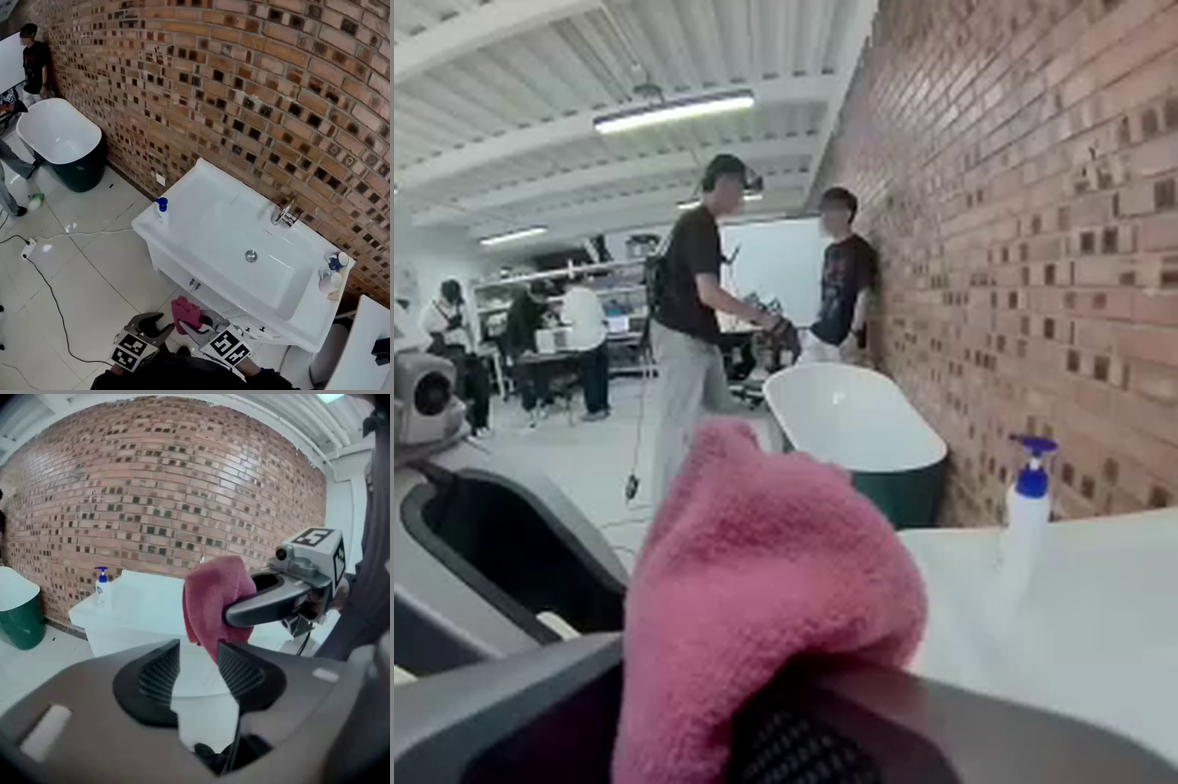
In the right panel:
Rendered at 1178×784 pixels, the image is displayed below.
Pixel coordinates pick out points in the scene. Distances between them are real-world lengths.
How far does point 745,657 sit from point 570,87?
4.264m

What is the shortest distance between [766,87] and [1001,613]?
14.083 feet

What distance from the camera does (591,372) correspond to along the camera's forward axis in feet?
14.230

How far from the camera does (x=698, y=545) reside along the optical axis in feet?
0.272

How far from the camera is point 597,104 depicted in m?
3.458

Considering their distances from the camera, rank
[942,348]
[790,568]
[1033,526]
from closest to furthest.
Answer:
[790,568], [1033,526], [942,348]

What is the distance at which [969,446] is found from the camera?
154.9 centimetres

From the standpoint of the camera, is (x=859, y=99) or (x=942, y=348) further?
(x=859, y=99)

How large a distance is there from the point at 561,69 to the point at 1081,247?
3.635m

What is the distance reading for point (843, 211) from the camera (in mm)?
2921

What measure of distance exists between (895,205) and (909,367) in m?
0.822

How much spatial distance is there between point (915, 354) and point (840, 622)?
2160 mm

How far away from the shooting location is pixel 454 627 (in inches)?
3.20

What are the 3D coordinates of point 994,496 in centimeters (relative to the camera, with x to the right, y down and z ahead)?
(64.2, 30.8, 133.8)

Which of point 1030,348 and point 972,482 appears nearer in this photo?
point 1030,348

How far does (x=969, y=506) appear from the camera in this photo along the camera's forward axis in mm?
1537

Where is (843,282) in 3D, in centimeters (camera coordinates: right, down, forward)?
(37.4, -67.9, 286.0)

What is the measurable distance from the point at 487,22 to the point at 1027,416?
10.449ft

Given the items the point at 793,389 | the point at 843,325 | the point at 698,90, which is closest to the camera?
the point at 793,389

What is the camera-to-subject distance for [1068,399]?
3.191ft

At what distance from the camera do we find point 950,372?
1701 mm

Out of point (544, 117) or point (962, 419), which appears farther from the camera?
point (544, 117)

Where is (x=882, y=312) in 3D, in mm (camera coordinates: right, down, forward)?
(580, -467, 2727)
